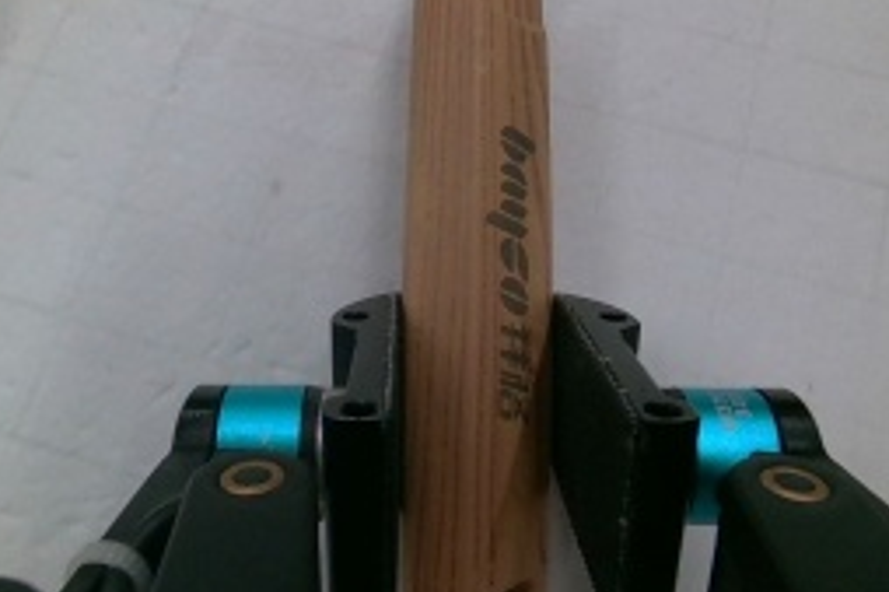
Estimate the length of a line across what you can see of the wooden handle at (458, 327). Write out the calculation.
Physical size ≈ 1.6 cm
Edges: (407, 327), (547, 327)
Size in the image = 547 - 407 = 140 px
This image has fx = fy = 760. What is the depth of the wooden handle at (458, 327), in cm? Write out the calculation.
Depth = focal length * physical size / size in the image = 760 * 1.6 / 140 = 8.7 cm
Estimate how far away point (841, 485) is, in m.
0.064
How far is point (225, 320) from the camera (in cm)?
11.9
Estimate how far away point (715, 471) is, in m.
0.073
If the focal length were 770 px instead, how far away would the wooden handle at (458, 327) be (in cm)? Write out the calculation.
Depth = focal length * physical size / size in the image = 770 * 1.6 / 140 = 8.8 cm
